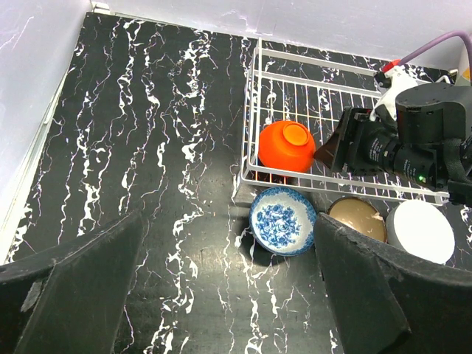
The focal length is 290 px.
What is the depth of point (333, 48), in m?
0.760
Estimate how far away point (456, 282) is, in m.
0.061
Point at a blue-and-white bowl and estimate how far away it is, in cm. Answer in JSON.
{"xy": [282, 220], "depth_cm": 52.2}
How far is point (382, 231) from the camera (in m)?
0.499
